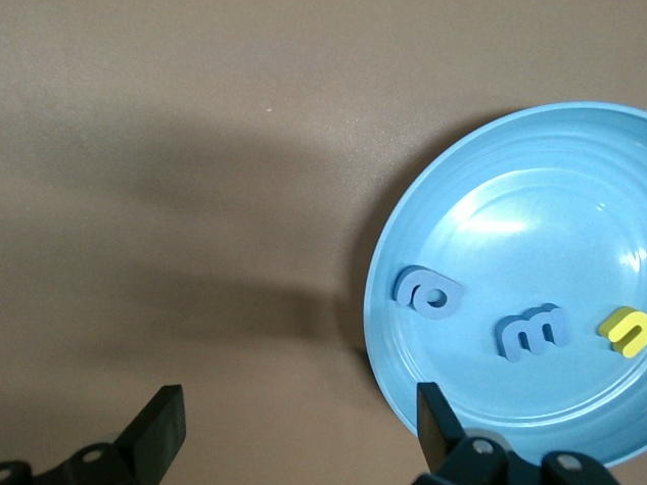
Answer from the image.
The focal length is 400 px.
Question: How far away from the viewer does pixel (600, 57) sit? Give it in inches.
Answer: Around 7.7 inches.

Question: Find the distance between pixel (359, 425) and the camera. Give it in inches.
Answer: Around 9.0 inches.

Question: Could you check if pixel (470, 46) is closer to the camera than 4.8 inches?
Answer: No.

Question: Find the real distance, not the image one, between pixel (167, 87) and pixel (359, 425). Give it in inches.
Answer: Around 8.3 inches.

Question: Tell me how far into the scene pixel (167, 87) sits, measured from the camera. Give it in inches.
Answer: Around 7.6 inches.

